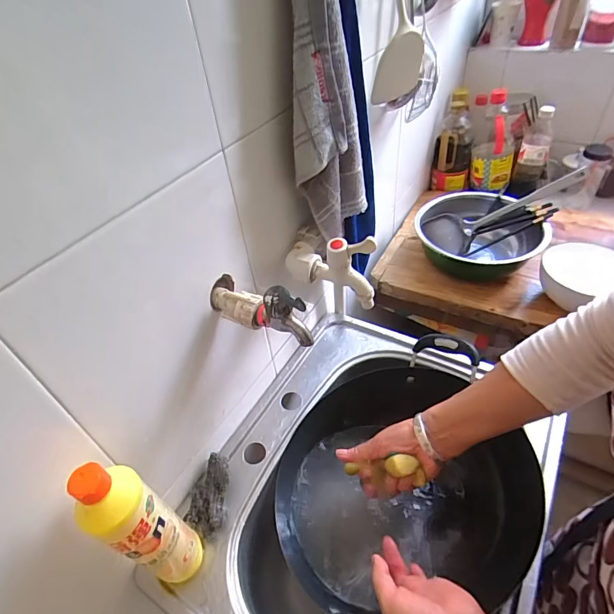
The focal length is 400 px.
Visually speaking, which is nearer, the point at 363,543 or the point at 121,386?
the point at 121,386

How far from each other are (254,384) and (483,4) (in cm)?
111.9

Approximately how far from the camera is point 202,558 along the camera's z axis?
1.603ft

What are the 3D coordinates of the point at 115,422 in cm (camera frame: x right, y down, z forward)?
(-18.5, 11.1, 39.1)

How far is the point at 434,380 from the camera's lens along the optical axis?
0.610 metres

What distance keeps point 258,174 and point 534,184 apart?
3.003ft

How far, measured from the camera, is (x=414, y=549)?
1.676 ft

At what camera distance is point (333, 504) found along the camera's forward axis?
0.558 m

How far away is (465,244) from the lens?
880 millimetres

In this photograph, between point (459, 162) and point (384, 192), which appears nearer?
point (459, 162)

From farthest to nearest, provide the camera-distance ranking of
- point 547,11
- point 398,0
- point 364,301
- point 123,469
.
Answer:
point 547,11 > point 398,0 > point 364,301 > point 123,469

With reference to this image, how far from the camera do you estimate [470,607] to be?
0.348 m

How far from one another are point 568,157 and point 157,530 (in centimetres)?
121.7

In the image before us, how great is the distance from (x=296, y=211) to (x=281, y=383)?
0.273 metres

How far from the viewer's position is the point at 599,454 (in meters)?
1.074

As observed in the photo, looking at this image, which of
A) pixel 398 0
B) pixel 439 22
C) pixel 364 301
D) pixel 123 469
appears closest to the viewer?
pixel 123 469

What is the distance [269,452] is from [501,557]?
12.22 inches

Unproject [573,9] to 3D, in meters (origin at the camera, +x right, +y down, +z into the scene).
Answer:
(0.620, -0.693, 0.942)

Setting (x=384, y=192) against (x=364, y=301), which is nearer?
(x=364, y=301)

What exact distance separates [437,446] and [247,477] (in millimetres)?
257

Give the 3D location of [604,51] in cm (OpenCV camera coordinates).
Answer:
(69.2, -59.5, 94.1)

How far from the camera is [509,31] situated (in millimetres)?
1045

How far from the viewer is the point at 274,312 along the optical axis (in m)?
0.403
